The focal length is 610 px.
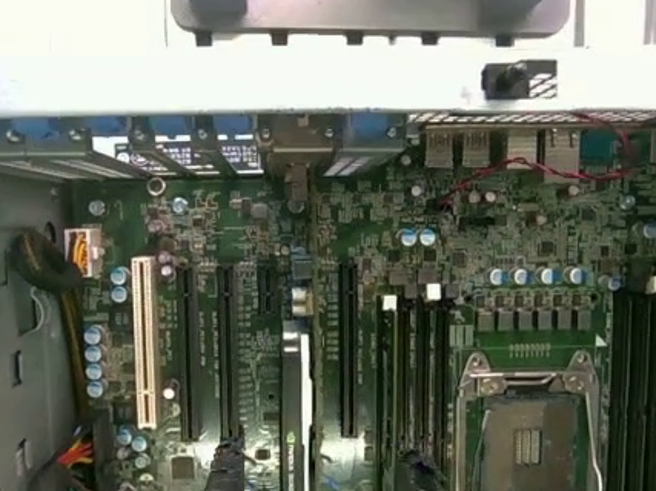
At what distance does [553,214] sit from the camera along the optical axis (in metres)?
0.318

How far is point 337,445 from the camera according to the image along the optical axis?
312 millimetres

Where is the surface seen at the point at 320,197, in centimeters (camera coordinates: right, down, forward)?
(-0.4, -2.4, 30.8)

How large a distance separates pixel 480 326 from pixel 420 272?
4.2cm

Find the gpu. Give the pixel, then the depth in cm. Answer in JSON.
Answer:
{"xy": [295, 428], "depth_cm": 24.1}

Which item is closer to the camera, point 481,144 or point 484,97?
point 484,97

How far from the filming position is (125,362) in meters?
0.301

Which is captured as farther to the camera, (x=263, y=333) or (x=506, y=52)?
(x=263, y=333)

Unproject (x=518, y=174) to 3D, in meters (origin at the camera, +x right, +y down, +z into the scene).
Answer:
(0.096, -0.036, 0.316)

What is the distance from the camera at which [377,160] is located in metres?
0.226

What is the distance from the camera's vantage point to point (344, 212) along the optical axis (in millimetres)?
309

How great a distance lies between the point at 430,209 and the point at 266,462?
156mm

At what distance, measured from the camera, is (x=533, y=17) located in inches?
13.01

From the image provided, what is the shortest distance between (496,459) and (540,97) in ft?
0.720

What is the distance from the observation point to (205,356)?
30.5 cm

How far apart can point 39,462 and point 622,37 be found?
0.364m

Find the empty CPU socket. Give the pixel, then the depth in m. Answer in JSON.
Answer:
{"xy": [524, 438], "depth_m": 0.319}

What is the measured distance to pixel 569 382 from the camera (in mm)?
318

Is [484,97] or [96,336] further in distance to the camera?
[96,336]
